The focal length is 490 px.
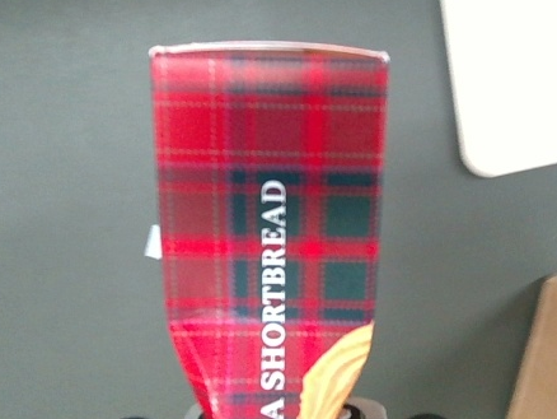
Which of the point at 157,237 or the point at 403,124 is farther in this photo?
the point at 157,237

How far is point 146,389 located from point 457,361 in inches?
14.84

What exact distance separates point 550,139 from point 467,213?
121 mm

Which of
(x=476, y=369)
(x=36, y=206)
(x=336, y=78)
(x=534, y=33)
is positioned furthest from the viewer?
(x=476, y=369)

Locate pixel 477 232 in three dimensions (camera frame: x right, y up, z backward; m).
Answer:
(0.229, -0.026, -0.548)

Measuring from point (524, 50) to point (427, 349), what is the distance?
35.8cm

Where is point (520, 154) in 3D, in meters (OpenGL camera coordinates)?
(0.269, 0.061, -0.524)

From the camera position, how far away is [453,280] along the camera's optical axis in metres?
0.563

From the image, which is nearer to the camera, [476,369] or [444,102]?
[444,102]

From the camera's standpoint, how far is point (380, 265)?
1.834 ft

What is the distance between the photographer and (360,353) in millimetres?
100

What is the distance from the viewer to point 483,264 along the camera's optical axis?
0.557 metres

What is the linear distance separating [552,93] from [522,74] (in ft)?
0.136

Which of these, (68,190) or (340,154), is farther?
(68,190)

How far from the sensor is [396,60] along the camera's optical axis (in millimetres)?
504

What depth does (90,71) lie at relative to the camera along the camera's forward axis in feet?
1.680

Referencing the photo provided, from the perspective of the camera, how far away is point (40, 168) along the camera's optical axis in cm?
53.7

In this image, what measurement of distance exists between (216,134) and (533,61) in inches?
20.34

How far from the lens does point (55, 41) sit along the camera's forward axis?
0.506 meters

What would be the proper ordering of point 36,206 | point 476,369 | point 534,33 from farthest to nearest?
point 476,369, point 36,206, point 534,33

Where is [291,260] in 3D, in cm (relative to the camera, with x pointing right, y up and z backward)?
(0.3, -1.0, -9.6)

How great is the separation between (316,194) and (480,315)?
550 millimetres

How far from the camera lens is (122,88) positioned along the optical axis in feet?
1.692
